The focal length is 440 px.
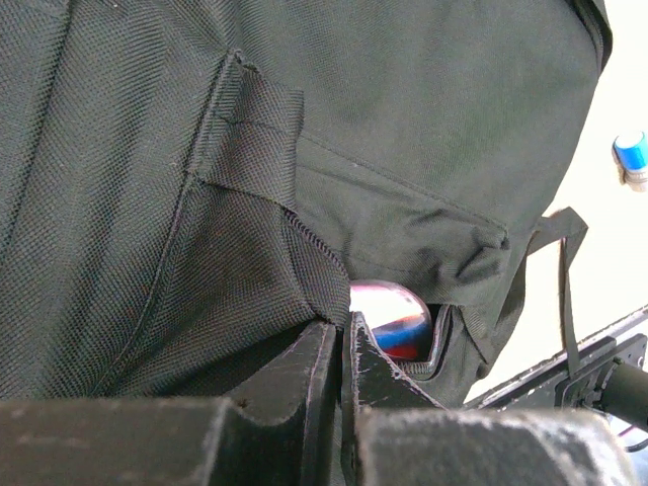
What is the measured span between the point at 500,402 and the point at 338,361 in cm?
34.8

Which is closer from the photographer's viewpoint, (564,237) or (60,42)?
(60,42)

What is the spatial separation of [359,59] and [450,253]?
0.392ft

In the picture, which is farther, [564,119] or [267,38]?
[564,119]

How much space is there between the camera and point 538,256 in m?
0.375

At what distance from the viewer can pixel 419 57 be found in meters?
0.218

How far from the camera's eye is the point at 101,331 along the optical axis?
169 millimetres

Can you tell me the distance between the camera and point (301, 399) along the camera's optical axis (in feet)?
0.244

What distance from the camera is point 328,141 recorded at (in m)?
0.213

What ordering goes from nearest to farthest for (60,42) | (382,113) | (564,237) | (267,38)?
(60,42) < (267,38) < (382,113) < (564,237)

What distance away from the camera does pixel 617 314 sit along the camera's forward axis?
0.494 meters

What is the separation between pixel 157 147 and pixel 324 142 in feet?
0.256

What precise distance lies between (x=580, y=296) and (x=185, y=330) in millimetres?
418

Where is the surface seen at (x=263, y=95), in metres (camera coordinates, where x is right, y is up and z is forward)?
(-0.024, 0.060, 0.182)

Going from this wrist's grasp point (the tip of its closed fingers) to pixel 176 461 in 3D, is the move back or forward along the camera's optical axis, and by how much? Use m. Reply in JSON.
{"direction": "back", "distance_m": 0.117}

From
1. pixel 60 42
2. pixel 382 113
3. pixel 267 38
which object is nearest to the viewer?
pixel 60 42

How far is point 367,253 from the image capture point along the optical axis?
23.4 cm

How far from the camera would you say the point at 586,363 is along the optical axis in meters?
0.460

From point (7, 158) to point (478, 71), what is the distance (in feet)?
0.695

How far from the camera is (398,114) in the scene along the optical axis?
0.226 meters

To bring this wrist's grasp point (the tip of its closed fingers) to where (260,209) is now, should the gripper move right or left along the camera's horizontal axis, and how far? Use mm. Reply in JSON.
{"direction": "left", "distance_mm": 31}

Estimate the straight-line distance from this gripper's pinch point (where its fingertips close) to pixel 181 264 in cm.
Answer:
7.0

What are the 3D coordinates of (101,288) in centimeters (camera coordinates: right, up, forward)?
(-8.0, -1.6, 16.6)

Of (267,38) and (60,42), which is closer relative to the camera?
(60,42)

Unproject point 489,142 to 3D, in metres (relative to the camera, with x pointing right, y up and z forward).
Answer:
(0.098, 0.059, 0.249)

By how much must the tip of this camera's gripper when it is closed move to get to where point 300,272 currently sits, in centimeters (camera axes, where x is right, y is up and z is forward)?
(-1.5, 1.4, 1.4)
